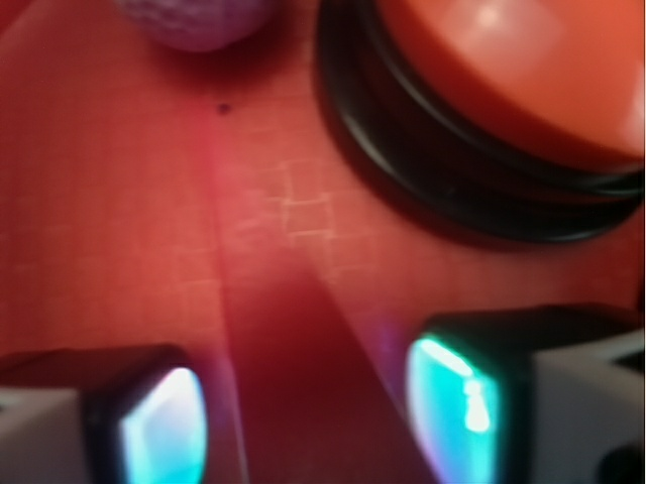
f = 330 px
Please report the distance between the lens and the spot at pixel <342, 85>. [cm] Leave out the unit. -> 6.4
Would you say the spot at pixel <366, 349> sits under 3.4 centimetres away from the camera? -> No
What's the camera's distance to the spot at pixel <313, 131>? [cm] Leave out the unit. -> 7.8
